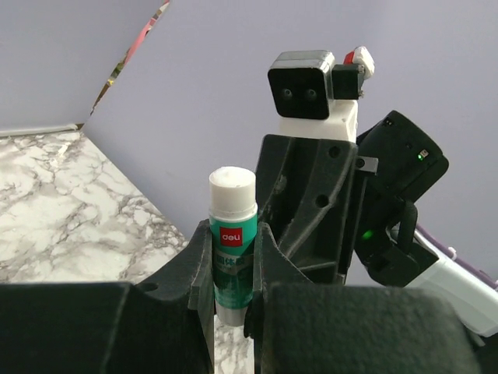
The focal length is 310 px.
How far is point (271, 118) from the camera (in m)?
0.710
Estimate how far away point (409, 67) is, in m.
0.617
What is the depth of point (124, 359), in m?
0.030
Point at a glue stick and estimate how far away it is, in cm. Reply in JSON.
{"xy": [232, 185], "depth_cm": 11.2}
